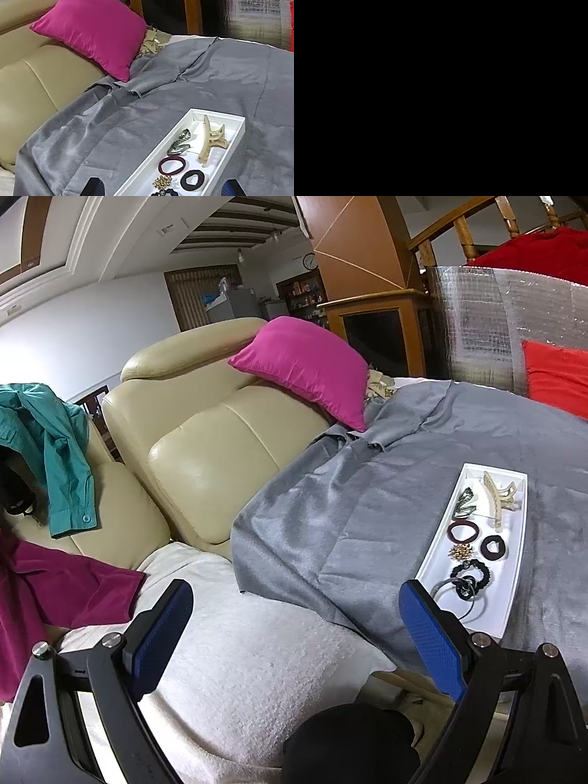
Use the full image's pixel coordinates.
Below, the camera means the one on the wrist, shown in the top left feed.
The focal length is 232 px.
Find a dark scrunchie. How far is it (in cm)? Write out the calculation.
Position in the image: (191, 179)
Endpoints: (183, 189), (201, 171)
Size in pixels = √((201 − 183)² + (189 − 171)²) = 25 px
True size ≈ 4.7 cm
Depth = focal length × true size ÷ size in pixels = 232 × 4.7 ÷ 25 = 43.6 cm
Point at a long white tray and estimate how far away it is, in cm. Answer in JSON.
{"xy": [226, 157], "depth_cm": 40.9}
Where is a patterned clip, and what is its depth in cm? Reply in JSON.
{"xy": [180, 140], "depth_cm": 51.0}
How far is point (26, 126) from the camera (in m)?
0.62
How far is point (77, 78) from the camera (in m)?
0.75
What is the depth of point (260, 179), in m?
0.39
